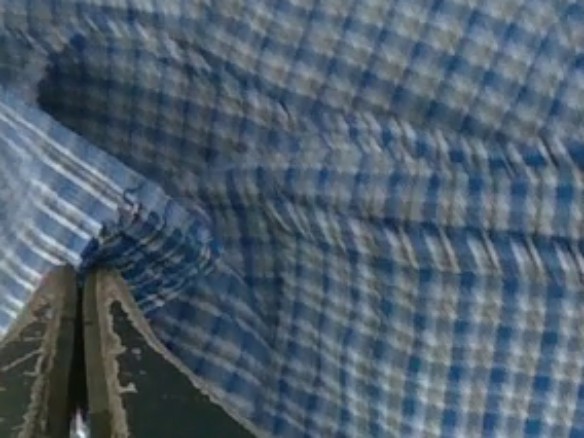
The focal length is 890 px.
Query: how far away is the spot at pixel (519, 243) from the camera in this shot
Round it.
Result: Close to 17 centimetres.
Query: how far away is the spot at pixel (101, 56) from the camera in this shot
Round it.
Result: Close to 20 centimetres.
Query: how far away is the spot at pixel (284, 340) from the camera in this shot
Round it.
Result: Close to 19 centimetres.
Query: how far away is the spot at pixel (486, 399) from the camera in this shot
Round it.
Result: Close to 18 centimetres.
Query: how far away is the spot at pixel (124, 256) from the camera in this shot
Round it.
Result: Close to 17 centimetres.
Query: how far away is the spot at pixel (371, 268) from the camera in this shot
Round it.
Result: Close to 18 centimetres.
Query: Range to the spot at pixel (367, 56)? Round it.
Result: Estimated at 18 centimetres.
